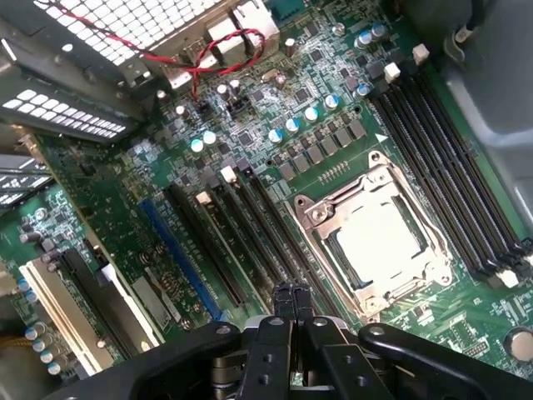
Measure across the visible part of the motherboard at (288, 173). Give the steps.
Real size ~ 27.1 cm
Edges: (38, 149), (505, 195)
Size in the image = sqrt((505 - 38)**2 + (195 - 149)**2) = 469 px
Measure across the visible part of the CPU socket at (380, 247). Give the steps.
Real size ~ 8.3 cm
Edges: (344, 186), (408, 294)
Size in the image = sqrt((408 - 344)**2 + (294 - 186)**2) = 126 px
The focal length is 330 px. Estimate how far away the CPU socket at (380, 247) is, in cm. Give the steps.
Depth = focal length * real size / size in the image = 330 * 8.3 / 126 = 21.7 cm
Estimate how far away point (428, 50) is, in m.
0.209
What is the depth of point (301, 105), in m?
0.213
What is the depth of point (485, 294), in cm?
22.0
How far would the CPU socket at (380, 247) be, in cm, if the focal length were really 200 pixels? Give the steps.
Depth = focal length * real size / size in the image = 200 * 8.3 / 126 = 13.2 cm
